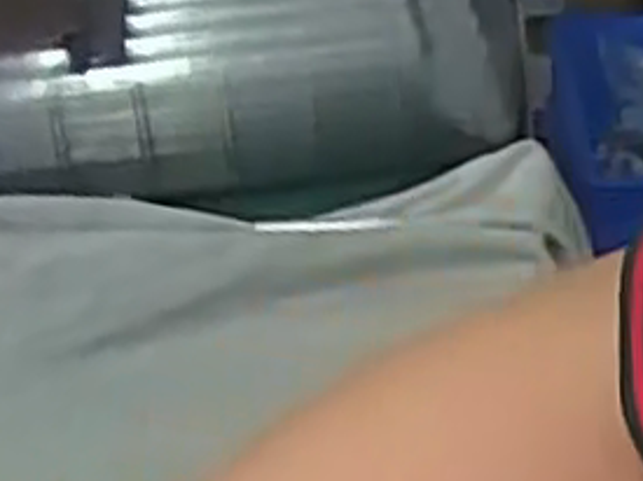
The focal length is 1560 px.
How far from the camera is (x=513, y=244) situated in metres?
0.490

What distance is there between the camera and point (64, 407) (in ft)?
1.475

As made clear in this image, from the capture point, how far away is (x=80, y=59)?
526 millimetres

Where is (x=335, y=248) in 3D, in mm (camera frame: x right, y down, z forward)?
(4, 2, 484)

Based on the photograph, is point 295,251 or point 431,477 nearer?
point 431,477

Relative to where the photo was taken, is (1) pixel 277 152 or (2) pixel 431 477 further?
(1) pixel 277 152

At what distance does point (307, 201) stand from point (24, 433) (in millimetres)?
125

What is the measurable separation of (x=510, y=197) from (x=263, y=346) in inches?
4.04

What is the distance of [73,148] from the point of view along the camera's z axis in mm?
515

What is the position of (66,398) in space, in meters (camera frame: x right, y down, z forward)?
(-0.073, 0.045, 0.452)

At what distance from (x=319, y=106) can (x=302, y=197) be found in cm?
3.2

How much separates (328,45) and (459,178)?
62 millimetres

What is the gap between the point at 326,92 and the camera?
51.4cm

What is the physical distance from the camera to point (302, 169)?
52.7cm

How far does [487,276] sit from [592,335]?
174 mm

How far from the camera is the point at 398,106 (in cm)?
52.0

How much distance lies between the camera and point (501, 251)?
0.488 m

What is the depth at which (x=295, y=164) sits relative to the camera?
0.526 meters

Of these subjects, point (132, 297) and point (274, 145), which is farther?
point (274, 145)

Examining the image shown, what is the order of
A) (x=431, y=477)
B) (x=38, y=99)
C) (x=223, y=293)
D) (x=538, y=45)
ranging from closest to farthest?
(x=431, y=477), (x=223, y=293), (x=38, y=99), (x=538, y=45)

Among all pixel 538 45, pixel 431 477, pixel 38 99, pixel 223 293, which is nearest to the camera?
pixel 431 477

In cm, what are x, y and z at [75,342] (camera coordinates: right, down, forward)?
(-7.3, 3.0, 46.6)
